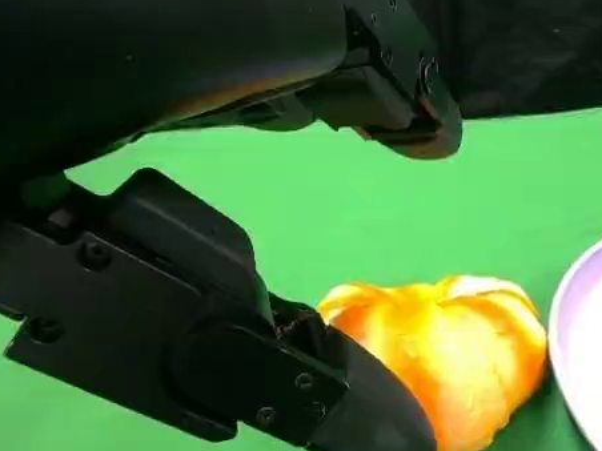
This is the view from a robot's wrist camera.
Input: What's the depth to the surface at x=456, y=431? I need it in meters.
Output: Its depth is about 0.175 m.
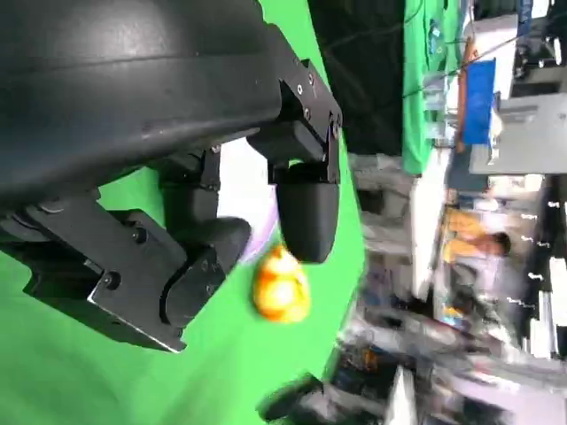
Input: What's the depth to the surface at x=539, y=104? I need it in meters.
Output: Its depth is about 1.385 m.
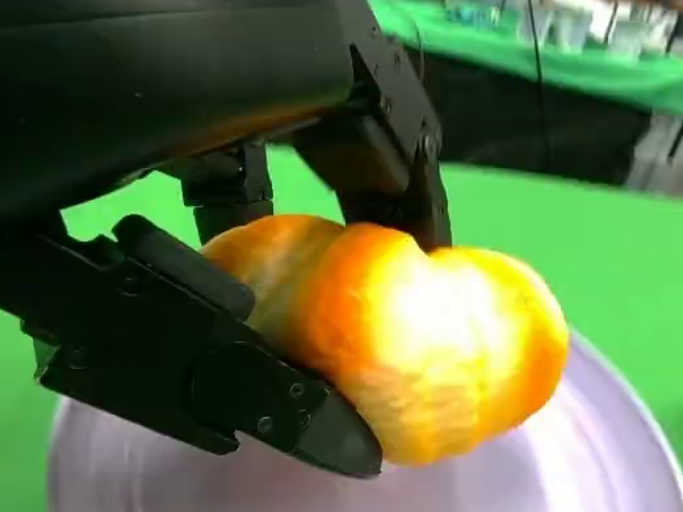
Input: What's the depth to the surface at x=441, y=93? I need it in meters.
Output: Its depth is about 0.778 m.
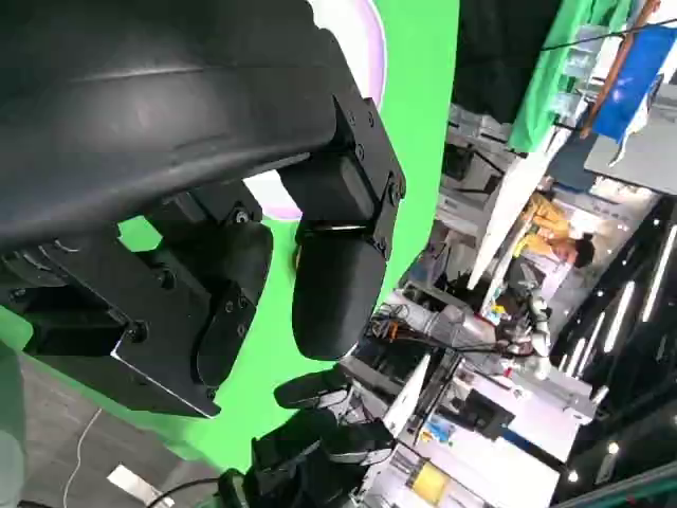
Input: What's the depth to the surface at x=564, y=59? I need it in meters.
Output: Its depth is about 0.851 m.
